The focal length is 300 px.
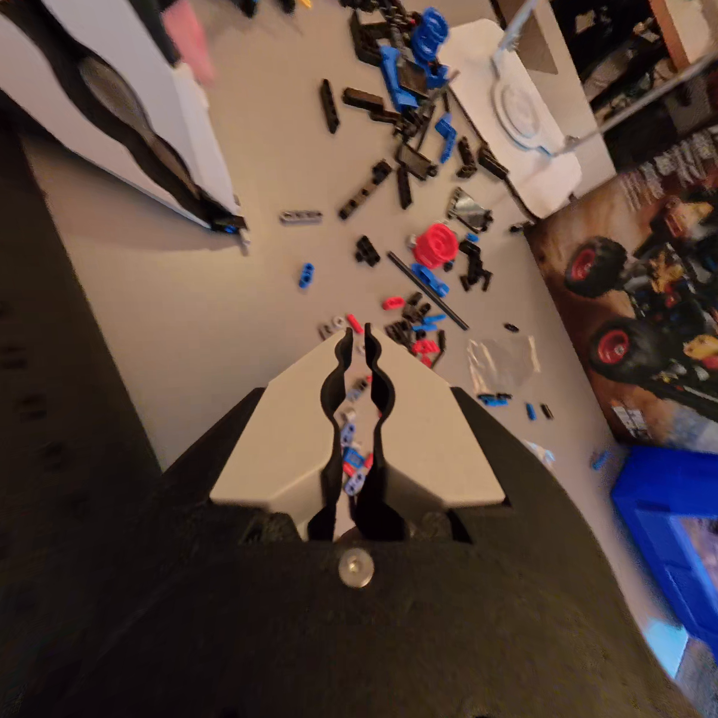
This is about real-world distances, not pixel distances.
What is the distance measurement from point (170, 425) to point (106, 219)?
112 mm

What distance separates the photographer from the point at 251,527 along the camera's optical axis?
5.9cm

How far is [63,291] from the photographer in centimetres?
13.3

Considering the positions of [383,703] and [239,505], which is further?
[239,505]

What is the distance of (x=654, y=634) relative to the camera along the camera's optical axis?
30.5 cm

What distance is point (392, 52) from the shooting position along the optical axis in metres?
0.270

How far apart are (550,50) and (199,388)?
65.5cm

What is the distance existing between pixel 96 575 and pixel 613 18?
7.814 ft

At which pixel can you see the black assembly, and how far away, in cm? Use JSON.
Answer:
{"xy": [229, 223], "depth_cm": 17.3}

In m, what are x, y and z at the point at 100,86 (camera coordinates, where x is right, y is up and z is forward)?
(-0.119, 0.125, 0.139)

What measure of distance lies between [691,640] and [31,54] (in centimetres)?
300.7

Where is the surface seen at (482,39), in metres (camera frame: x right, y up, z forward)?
(0.143, 0.371, 0.350)

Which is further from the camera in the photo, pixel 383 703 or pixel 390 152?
pixel 390 152

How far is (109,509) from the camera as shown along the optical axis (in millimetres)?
124

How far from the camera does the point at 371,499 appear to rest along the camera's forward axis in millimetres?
191

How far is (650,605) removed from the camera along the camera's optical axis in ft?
1.020

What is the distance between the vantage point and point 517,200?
0.334 m

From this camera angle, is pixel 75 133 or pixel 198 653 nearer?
pixel 198 653
